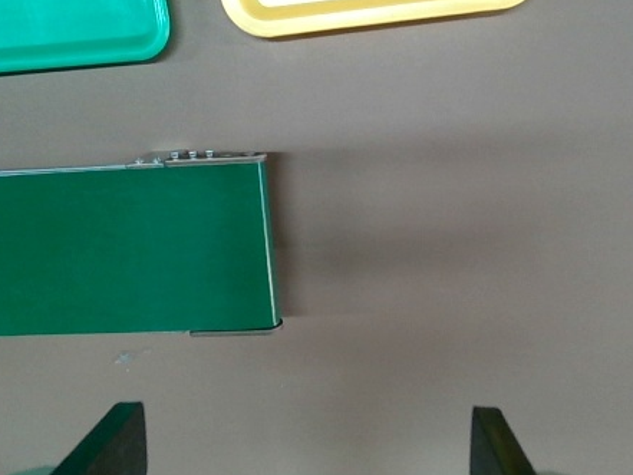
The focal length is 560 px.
Query: What's the range from the camera to pixel <187, 197>? Give it in millimeters.
Result: 469
Query: Can you tell if pixel <174, 214> is more than 800 millimeters away from the camera? Answer yes or no.
Result: no
Query: What is the depth value of pixel <444, 218>? Give it in millimeters.
Result: 522
Query: Need depth of pixel <576, 352> from the camera. Give it in millimeters.
Result: 555
Query: Using depth, how far is pixel <457, 98> from pixel <16, 203>? Give it in millimeters.
Result: 390
